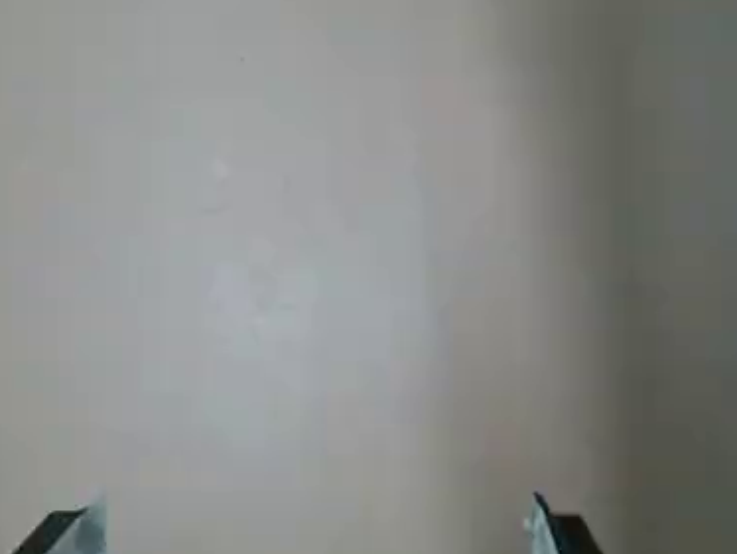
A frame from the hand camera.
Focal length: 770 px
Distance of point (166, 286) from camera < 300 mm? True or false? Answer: False
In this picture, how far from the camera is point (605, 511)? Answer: 61.1 cm
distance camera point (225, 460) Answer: 61.9 cm
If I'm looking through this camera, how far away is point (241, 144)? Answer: 54.8 cm
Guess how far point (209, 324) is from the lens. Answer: 58.7 cm
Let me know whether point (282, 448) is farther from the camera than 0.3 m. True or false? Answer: True
